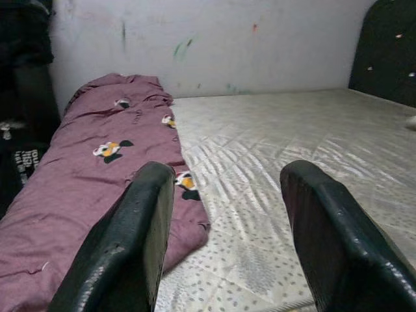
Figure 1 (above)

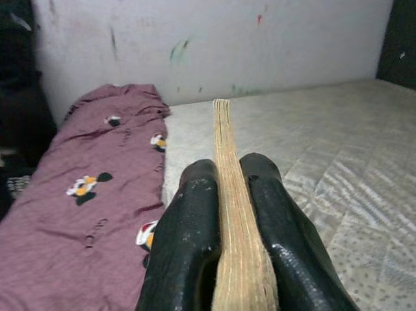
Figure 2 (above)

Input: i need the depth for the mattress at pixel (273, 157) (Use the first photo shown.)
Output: 0.859 m
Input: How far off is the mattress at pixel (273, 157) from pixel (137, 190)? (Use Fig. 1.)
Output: 0.819 m
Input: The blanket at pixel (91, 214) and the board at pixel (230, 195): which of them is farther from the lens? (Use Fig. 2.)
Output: The blanket
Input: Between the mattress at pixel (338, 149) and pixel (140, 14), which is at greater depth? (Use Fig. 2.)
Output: Pixel (140, 14)
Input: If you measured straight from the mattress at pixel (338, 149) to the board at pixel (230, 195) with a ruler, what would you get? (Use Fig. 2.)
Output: 0.911 m
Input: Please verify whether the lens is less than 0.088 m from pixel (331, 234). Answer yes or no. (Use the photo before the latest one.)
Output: Yes
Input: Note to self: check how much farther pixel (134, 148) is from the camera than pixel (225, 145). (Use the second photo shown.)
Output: 0.852 m
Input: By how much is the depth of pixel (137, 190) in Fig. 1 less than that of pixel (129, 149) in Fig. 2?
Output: 0.886 m
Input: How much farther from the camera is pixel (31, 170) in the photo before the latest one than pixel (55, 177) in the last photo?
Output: 0.259 m
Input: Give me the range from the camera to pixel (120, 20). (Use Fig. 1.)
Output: 1.333 m
